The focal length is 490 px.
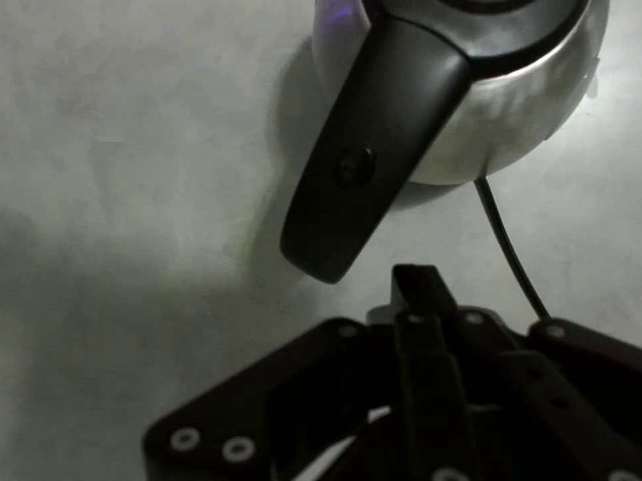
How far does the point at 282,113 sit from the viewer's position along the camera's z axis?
1.352 ft

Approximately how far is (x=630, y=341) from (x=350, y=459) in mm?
398

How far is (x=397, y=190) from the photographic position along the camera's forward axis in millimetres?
183

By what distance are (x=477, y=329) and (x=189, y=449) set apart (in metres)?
0.074

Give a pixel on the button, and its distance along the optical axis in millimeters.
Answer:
(357, 166), 180 millimeters

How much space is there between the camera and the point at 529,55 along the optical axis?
0.572ft

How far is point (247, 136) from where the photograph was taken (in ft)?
1.378

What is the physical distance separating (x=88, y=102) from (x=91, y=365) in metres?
0.246

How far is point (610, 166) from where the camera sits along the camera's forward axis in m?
0.380

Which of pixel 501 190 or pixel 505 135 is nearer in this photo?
pixel 505 135

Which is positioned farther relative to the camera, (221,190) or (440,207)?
(221,190)

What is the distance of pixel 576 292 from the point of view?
0.394 m

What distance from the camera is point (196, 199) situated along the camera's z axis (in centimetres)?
43.6

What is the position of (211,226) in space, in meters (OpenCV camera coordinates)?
(-0.097, -0.013, 0.436)

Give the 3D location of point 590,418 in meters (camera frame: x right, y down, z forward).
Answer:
(0.046, 0.030, 0.082)

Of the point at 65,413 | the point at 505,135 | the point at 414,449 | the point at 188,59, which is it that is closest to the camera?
the point at 414,449

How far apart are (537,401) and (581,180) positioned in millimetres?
349

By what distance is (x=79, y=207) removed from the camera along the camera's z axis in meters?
0.456
